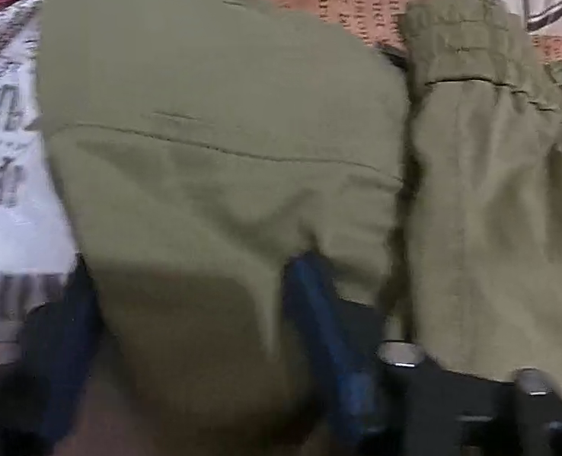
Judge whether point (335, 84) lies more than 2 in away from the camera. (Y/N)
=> Y.
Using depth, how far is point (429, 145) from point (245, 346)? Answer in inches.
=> About 3.3 in.
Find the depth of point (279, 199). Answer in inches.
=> About 5.1 in.
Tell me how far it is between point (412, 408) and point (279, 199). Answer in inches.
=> About 2.8 in.
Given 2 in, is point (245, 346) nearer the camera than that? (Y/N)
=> N.
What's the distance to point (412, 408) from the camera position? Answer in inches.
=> About 2.9 in.
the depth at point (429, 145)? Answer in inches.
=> About 5.7 in.
